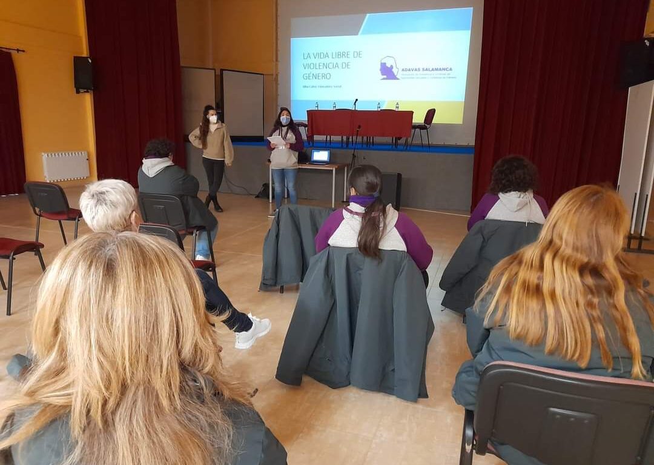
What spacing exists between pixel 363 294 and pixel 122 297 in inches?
55.1

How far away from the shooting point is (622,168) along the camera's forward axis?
5.76 metres

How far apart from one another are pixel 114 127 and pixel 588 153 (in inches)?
305

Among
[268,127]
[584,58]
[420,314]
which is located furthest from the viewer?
[268,127]

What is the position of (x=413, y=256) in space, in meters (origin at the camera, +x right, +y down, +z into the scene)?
(0.39, 0.11, 2.06)

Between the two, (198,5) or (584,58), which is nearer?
(584,58)

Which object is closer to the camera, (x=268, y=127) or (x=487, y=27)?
(x=487, y=27)

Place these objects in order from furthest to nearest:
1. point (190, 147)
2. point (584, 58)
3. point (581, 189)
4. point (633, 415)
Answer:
point (190, 147)
point (584, 58)
point (581, 189)
point (633, 415)

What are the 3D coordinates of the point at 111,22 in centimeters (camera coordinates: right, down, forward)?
(-369, -358, 775)

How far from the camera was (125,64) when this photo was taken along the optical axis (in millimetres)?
8008

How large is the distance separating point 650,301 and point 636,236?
5.02m

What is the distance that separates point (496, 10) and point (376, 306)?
19.5 feet

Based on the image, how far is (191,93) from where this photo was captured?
30.5 ft

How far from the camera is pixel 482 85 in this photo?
6.58 metres

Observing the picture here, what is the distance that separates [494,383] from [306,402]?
117cm

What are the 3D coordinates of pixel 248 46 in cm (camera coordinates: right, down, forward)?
(-175, -413, 1011)

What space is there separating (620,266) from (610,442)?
44 centimetres

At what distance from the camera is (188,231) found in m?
3.58

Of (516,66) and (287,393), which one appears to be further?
(516,66)

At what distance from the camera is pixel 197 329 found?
0.73 meters

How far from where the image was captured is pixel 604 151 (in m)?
6.48

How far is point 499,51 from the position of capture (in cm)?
638

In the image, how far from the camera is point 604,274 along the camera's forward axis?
116cm
